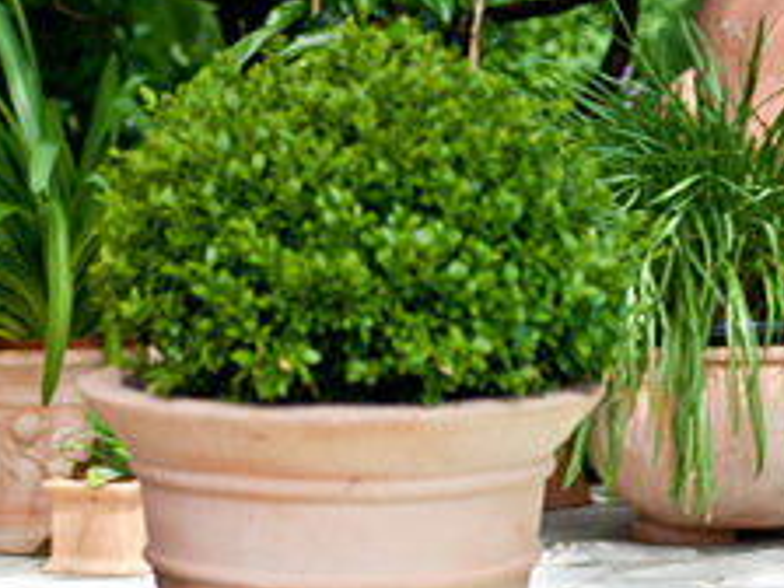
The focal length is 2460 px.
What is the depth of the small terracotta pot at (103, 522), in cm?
532.8
